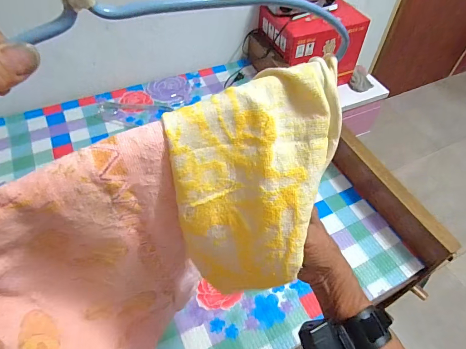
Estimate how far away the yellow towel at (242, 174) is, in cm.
32.4
